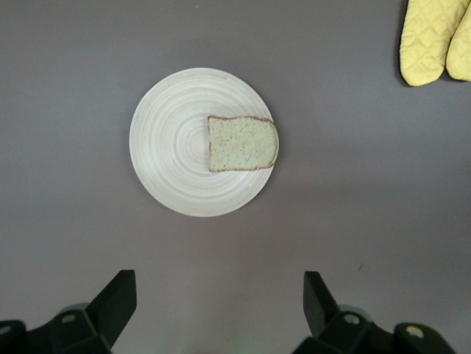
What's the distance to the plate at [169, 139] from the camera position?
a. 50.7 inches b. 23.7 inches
b. 23.7 inches

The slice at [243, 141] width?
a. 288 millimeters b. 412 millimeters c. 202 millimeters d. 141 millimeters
d. 141 millimeters

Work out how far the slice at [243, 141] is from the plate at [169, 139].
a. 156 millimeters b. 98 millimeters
a. 156 millimeters

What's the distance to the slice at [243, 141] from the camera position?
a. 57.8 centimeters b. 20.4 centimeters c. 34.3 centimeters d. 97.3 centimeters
a. 57.8 centimeters

